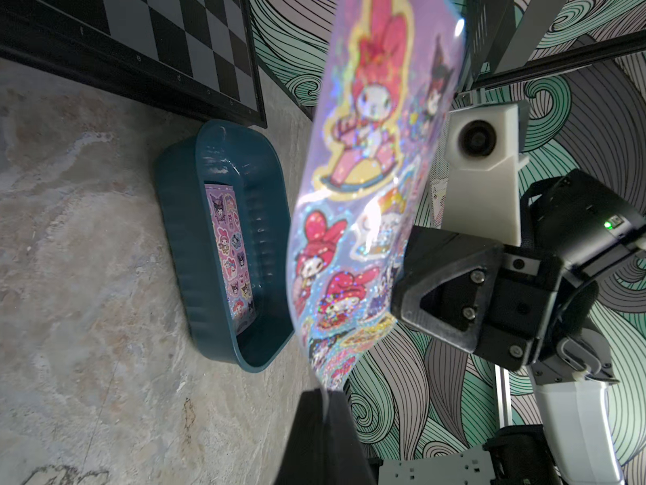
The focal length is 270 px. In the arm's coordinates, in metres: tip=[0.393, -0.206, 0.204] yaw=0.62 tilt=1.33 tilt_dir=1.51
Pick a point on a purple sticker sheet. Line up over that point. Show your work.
Purple sticker sheet: pixel (231, 248)
Where the gripper would land: (15, 386)
Offset right in the image ≈ 0.163 m
Offset up in the image ≈ 0.143 m
Image right, in the arm's axes = (cos(yaw), sin(yaw)) = (cos(0.62), sin(0.62)) = (0.814, 0.581)
Image up, in the arm's axes = (-sin(yaw), cos(yaw)) = (-0.581, 0.814)
Move = offset right × image right + offset up × image up = 0.163 × (0.814, 0.581) + 0.143 × (-0.581, 0.814) = (0.050, 0.211) m
Target = tip + move = (0.393, -0.206) + (0.050, 0.211) = (0.443, 0.005) m
Length of the move = √(0.050² + 0.211²) = 0.217 m
Lined up already (within 0.02 m)? 0.217 ≥ 0.02, so no
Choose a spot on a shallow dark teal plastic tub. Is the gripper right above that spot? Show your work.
Shallow dark teal plastic tub: pixel (231, 155)
Where the gripper would land: (15, 386)
Offset right in the image ≈ 0.125 m
Offset up in the image ≈ 0.249 m
Image right, in the arm's axes = (cos(yaw), sin(yaw)) = (cos(0.62), sin(0.62)) = (0.814, 0.581)
Image up, in the arm's axes = (-sin(yaw), cos(yaw)) = (-0.581, 0.814)
Move = offset right × image right + offset up × image up = 0.125 × (0.814, 0.581) + 0.249 × (-0.581, 0.814) = (-0.043, 0.275) m
Target = tip + move = (0.393, -0.206) + (-0.043, 0.275) = (0.350, 0.069) m
Length of the move = √((-0.043)² + 0.275²) = 0.278 m
Lined up (within 0.02 m)? 0.278 ≥ 0.02, so no
